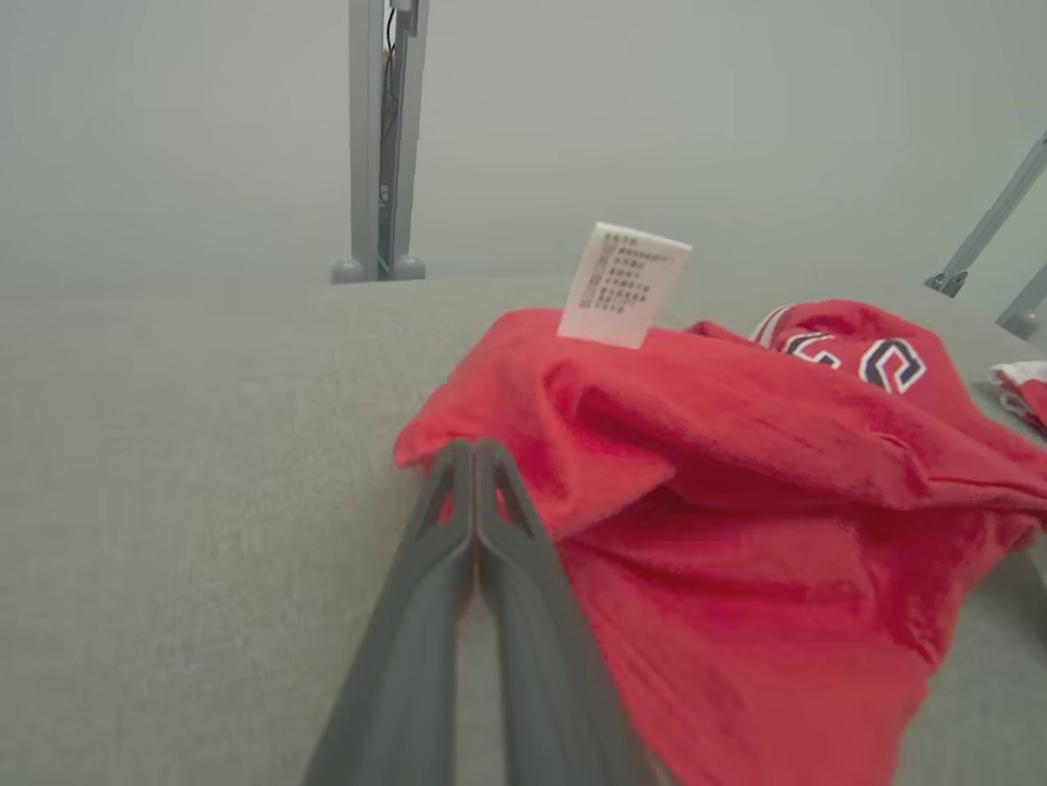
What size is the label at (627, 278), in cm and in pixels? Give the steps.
Actual span ≈ 3.2 cm
Edge pixels: (608, 343), (642, 231)
Apparent span = √((642 − 608)² + (343 − 231)²) = 117 px
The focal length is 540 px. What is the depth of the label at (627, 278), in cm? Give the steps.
Distance = focal length × actual span ÷ apparent span = 540 × 3.2 ÷ 117 = 14.8 cm
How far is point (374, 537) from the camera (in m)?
0.205
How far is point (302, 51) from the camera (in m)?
0.486
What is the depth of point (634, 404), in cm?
13.8
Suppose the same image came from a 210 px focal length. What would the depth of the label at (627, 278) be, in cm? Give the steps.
Distance = focal length × actual span ÷ apparent span = 210 × 3.2 ÷ 117 = 5.7 cm
